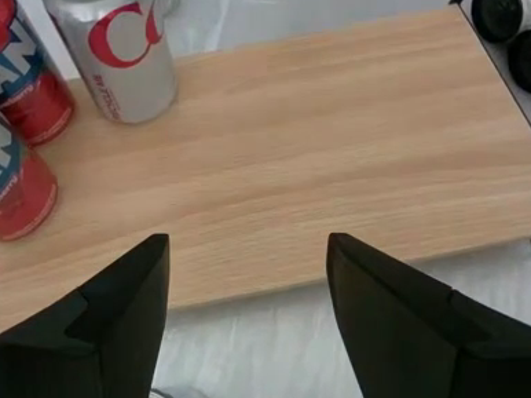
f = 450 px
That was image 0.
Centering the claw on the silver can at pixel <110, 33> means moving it 0.06 m left and 0.04 m up.
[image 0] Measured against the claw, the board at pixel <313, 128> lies right.
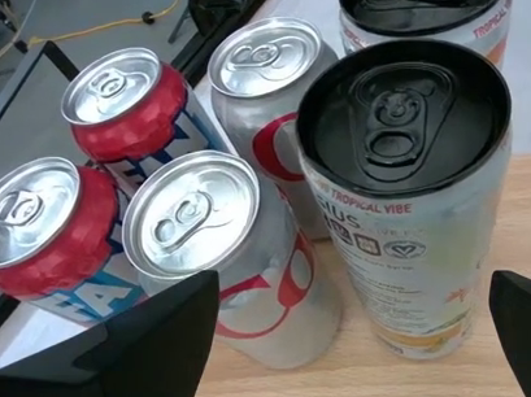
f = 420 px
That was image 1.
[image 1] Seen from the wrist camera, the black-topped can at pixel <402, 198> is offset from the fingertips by 0.01 m right.
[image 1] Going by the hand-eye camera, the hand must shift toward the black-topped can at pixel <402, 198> up.
